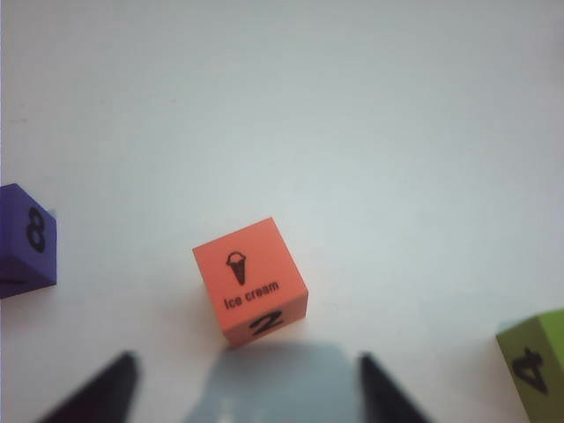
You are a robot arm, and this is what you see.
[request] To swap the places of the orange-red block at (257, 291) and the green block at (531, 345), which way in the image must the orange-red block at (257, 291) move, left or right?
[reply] right
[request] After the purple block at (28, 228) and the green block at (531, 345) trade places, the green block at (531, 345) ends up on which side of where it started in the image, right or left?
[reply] left
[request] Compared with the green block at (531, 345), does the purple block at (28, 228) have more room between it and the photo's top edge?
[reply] no
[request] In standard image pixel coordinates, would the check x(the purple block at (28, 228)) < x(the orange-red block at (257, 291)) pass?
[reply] yes
